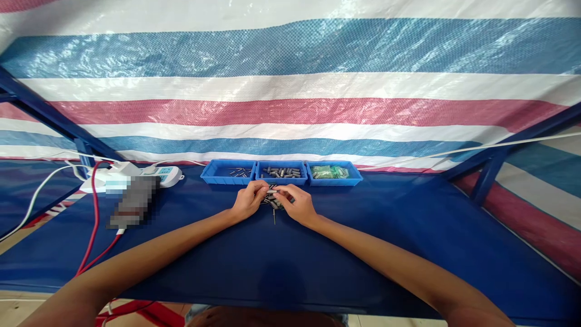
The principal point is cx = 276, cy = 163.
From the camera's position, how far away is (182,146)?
42.0 centimetres

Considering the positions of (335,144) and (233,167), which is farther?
(233,167)

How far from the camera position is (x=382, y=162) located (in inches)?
17.98

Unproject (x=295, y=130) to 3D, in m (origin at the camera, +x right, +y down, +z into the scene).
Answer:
(0.049, -0.110, 0.361)

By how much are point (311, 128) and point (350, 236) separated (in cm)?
32.0

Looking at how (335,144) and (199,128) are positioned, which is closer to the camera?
(199,128)

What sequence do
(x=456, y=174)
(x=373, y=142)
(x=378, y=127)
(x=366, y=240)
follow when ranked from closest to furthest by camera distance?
(x=366, y=240)
(x=378, y=127)
(x=373, y=142)
(x=456, y=174)

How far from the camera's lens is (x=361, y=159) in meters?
0.444

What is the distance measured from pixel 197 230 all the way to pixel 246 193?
136 mm

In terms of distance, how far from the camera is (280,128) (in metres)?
0.358

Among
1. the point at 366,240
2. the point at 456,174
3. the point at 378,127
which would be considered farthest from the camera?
the point at 456,174

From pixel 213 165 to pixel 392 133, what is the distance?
520mm

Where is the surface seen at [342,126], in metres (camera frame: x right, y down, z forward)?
(0.165, -0.122, 0.354)

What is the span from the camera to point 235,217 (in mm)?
312

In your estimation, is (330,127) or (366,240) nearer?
(366,240)

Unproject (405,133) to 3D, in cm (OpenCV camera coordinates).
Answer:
(32.0, -9.8, 35.3)

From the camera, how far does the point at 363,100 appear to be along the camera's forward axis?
298mm

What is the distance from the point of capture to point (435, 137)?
379 mm

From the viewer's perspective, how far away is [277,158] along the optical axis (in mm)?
452

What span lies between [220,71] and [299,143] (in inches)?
10.45

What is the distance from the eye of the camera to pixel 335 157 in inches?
17.87

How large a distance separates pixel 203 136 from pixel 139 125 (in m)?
0.187

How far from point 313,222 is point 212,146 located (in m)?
0.376
